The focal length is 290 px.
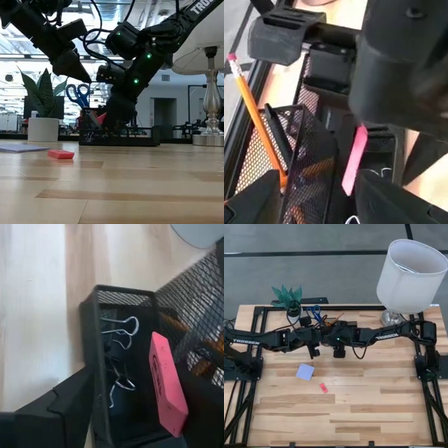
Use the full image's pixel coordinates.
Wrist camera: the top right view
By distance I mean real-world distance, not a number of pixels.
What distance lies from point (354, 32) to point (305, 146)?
0.090m

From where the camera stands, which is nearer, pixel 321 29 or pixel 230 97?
pixel 321 29

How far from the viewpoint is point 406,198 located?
0.081 metres

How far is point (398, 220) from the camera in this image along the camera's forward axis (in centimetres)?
7.3

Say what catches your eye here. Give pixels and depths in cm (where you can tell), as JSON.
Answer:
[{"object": "pink eraser", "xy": [353, 159]}, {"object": "orange pencil", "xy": [256, 122], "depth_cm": 23.1}]

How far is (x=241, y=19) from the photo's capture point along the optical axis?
93.97 inches

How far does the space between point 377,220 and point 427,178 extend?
183 millimetres

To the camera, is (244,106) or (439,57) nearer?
(439,57)

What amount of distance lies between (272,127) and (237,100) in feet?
5.737

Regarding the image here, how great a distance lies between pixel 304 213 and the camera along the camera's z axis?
207mm

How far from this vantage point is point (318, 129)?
233mm

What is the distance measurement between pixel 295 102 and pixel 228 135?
0.127m

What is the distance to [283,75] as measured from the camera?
0.409 metres

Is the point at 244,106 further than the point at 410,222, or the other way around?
the point at 244,106

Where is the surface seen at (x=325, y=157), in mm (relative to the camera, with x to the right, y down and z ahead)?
(-9, 39, 242)

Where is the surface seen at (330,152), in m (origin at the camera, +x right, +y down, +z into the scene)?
(-0.005, 0.035, 0.251)

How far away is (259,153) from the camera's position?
348mm

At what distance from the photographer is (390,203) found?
0.078 meters
